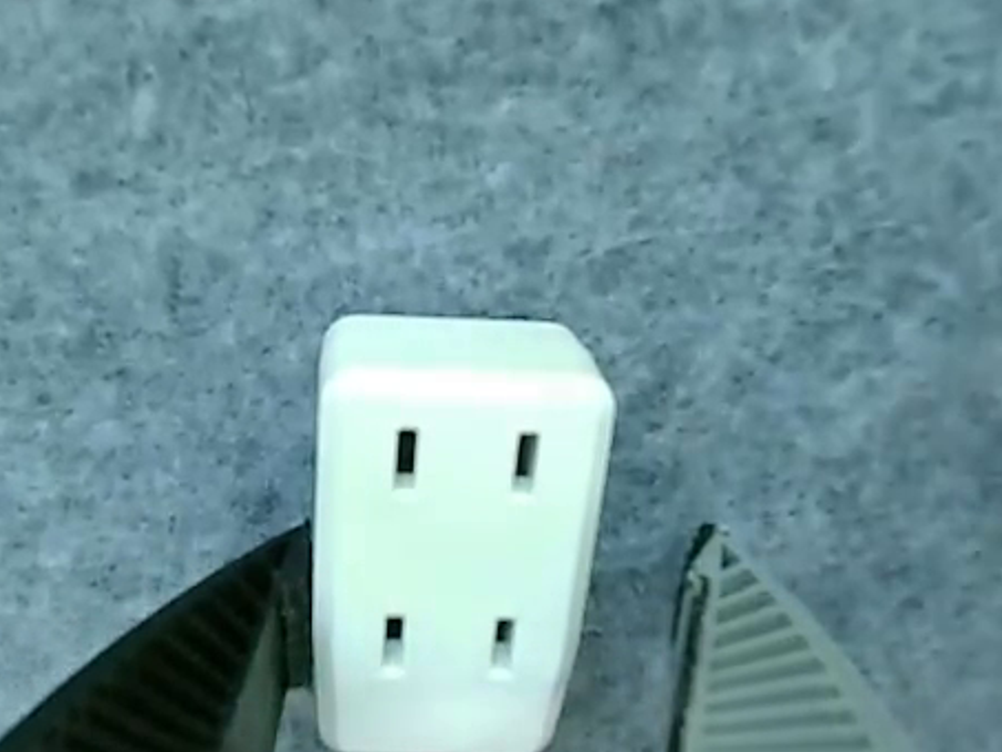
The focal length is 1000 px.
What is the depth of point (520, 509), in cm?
10.4
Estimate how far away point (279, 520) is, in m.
0.13
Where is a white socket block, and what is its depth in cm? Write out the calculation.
Position in the image: (461, 427)
Opposite edges: (315, 542), (592, 552)
Size in pixels = √((592 - 315)² + (552 - 542)²) = 277 px
Actual size ≈ 3.0 cm
Distance = focal length · actual size / size in pixels = 1000 · 3.0 / 277 = 10.8 cm
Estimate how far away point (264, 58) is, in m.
0.11
